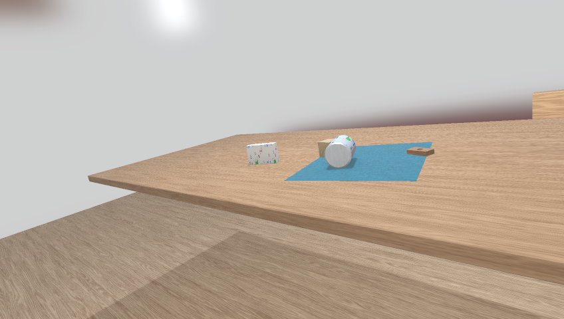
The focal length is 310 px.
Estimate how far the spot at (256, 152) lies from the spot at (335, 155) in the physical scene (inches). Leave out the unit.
13
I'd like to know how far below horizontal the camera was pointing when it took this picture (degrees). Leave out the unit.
12
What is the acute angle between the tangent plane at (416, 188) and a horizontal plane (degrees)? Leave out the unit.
0
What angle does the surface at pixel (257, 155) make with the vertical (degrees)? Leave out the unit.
0
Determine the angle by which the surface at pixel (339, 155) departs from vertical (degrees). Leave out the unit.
0
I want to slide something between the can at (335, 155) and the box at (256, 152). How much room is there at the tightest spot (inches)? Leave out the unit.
8
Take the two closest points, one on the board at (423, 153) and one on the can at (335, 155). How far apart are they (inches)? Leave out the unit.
6
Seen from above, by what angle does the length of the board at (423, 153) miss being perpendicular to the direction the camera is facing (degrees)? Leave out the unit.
62
